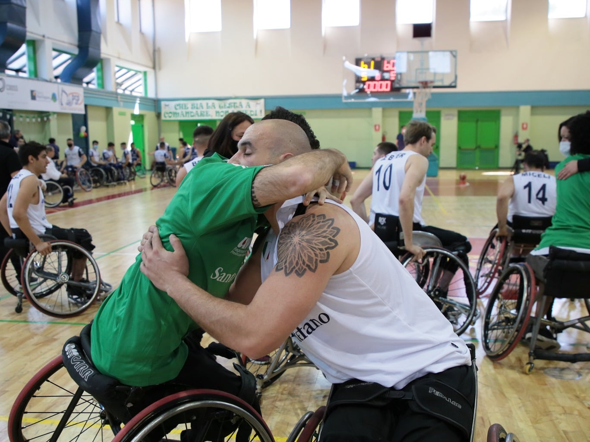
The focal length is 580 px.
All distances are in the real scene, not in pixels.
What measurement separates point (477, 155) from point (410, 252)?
2074 centimetres

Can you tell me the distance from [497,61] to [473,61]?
85 cm

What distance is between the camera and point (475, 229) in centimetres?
844

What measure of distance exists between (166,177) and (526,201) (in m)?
13.8

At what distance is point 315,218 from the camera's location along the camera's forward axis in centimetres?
152

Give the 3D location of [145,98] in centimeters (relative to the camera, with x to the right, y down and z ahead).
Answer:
(-591, -484, 2276)

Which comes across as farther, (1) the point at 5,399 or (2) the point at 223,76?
(2) the point at 223,76

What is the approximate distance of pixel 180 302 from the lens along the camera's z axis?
148 cm

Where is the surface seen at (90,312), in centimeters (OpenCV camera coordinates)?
(-171, 77, 476)

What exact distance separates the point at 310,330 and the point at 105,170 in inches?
644

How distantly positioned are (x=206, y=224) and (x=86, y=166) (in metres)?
16.7

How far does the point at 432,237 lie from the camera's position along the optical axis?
13.7 feet

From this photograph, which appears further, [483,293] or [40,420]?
[483,293]

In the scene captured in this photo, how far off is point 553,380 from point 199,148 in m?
3.33

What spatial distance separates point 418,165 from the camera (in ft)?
13.1

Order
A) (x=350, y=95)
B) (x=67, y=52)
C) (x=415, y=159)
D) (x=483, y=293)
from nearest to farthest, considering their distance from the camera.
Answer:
(x=415, y=159), (x=483, y=293), (x=67, y=52), (x=350, y=95)

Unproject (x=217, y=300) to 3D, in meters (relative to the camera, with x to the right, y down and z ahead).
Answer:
(-0.20, 0.21, 1.50)

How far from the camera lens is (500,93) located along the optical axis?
22.2m

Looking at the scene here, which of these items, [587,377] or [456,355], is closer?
[456,355]

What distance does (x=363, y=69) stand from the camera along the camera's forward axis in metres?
19.4

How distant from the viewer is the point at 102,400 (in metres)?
1.69

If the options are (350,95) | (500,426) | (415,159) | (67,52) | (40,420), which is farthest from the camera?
(350,95)

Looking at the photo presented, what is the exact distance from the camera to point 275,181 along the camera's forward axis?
140 cm
